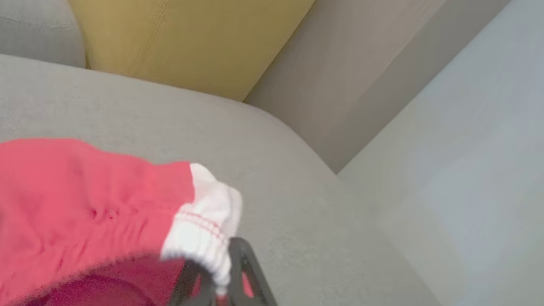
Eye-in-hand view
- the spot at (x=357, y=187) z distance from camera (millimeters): 963
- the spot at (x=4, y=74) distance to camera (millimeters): 309
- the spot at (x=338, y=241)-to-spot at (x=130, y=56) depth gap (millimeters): 114
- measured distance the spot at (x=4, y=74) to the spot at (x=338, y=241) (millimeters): 394
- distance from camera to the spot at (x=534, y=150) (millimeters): 786
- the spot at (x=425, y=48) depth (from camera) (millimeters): 741
